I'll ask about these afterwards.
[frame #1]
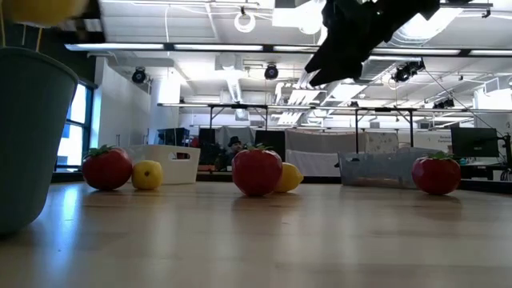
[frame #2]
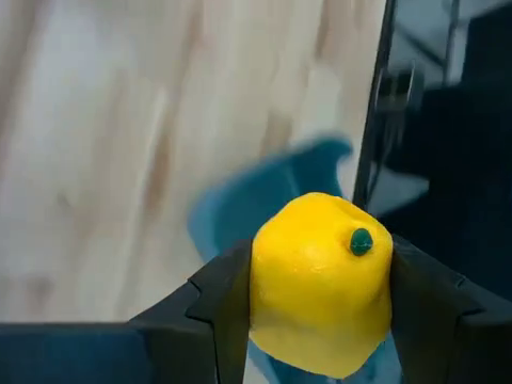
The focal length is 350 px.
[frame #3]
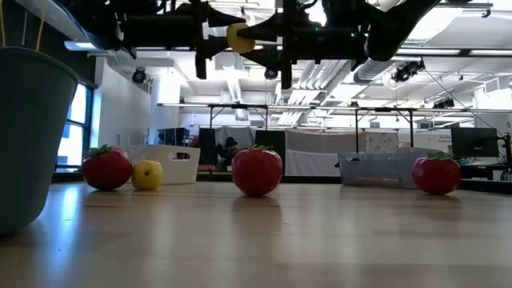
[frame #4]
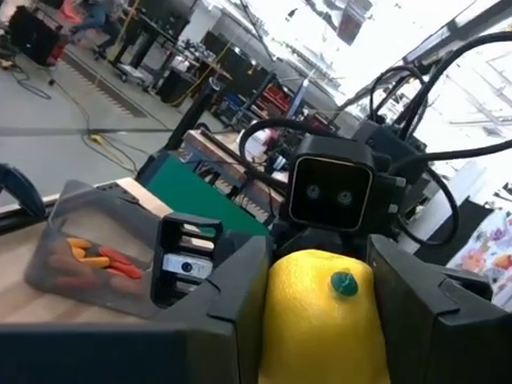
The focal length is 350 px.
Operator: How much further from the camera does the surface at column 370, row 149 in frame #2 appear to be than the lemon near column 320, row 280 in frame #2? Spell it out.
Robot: Thirty-one centimetres.
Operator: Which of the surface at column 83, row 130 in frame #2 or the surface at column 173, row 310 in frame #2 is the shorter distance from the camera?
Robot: The surface at column 173, row 310 in frame #2.
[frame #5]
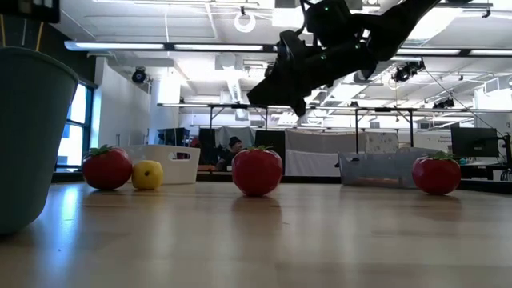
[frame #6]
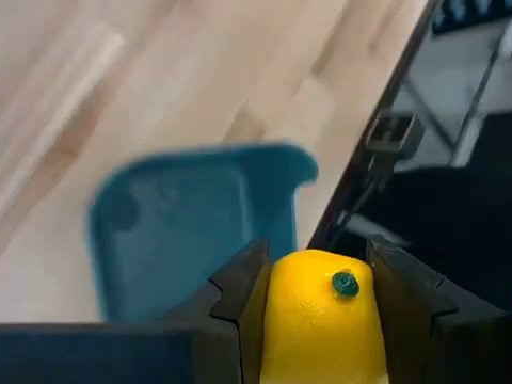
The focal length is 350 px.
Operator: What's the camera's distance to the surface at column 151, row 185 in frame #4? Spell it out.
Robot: One hundred sixty-four centimetres.
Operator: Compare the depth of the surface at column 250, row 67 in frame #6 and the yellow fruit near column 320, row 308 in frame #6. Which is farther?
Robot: The surface at column 250, row 67 in frame #6.
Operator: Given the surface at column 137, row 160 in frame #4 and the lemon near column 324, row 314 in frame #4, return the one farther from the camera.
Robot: The surface at column 137, row 160 in frame #4.
